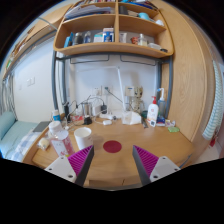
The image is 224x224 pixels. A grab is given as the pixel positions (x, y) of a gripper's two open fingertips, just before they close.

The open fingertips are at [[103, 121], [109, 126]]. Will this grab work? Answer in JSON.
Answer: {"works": true}

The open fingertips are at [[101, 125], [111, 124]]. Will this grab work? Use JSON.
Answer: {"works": false, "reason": "slips"}

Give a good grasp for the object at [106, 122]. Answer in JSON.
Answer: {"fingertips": [[102, 124], [112, 123]]}

